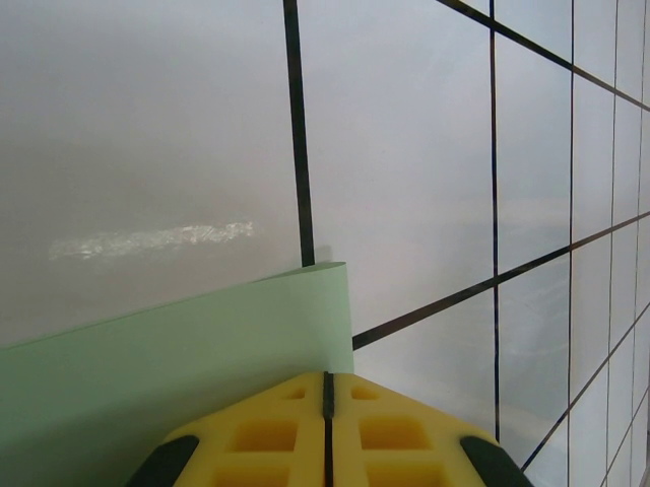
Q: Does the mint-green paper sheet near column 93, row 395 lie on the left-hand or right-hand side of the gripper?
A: Easy: left.
